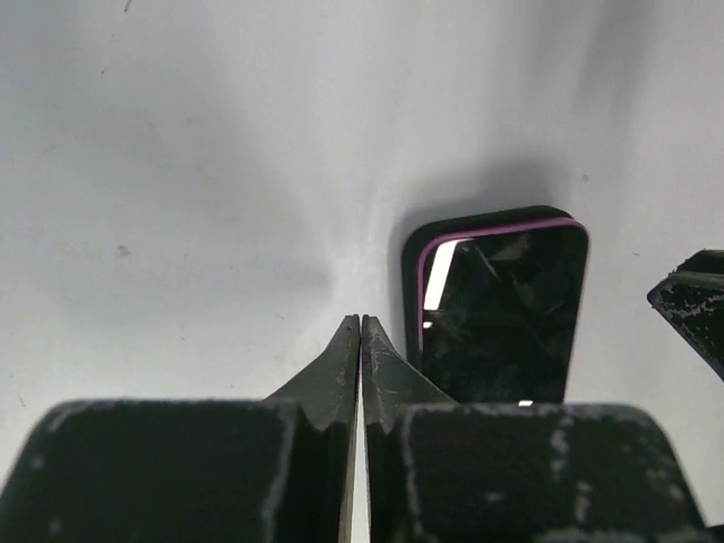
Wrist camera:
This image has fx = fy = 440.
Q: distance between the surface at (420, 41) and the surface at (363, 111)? 30 millimetres
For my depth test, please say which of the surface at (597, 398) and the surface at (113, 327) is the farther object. the surface at (597, 398)
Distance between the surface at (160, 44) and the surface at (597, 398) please 252 millimetres
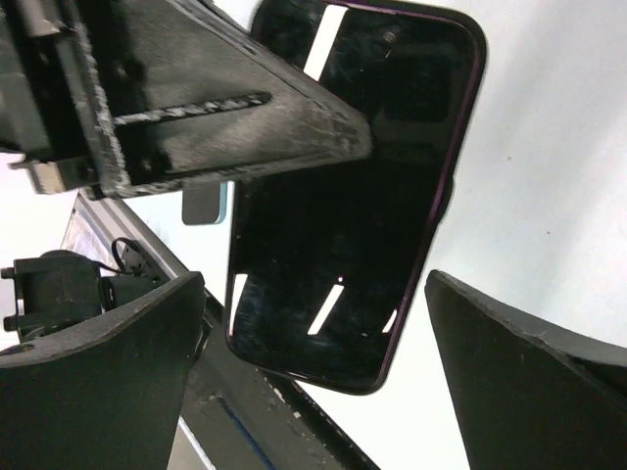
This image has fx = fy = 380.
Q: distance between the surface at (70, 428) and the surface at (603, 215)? 257 millimetres
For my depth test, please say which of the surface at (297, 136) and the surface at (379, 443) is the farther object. the surface at (379, 443)
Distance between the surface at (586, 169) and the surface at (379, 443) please 230 millimetres
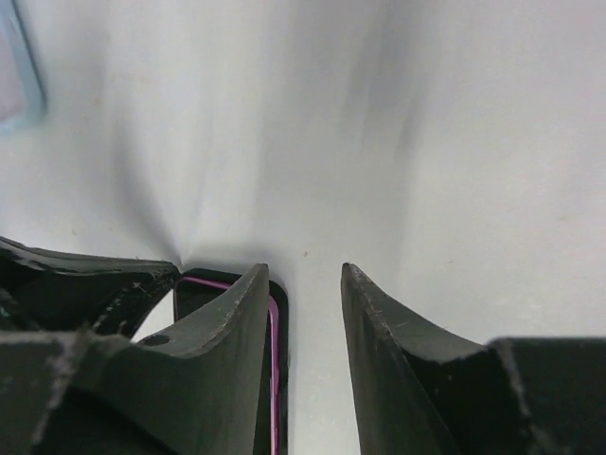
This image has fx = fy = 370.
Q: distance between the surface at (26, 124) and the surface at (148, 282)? 156 millimetres
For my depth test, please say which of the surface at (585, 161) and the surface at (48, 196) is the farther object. the surface at (48, 196)
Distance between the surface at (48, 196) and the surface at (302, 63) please 212 millimetres
